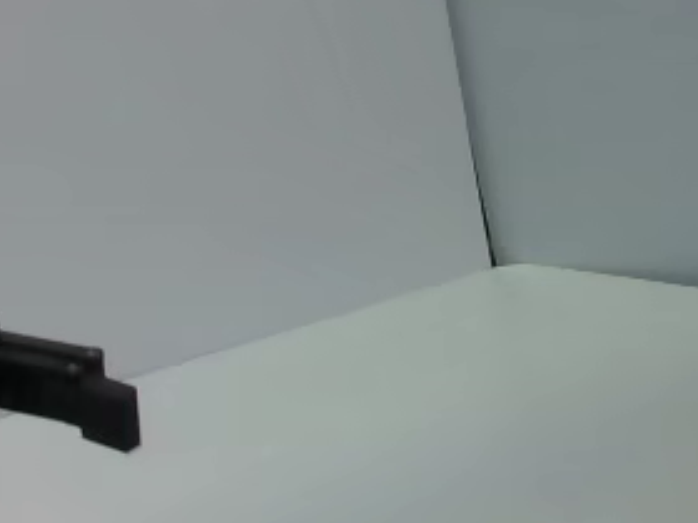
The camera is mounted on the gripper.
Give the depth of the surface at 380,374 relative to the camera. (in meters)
~0.787 meters.
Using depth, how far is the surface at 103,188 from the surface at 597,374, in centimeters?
~30.3 centimeters.
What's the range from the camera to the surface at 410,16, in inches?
~36.7 inches.
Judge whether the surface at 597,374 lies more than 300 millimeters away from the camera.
Yes.
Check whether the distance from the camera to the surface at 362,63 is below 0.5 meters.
No.
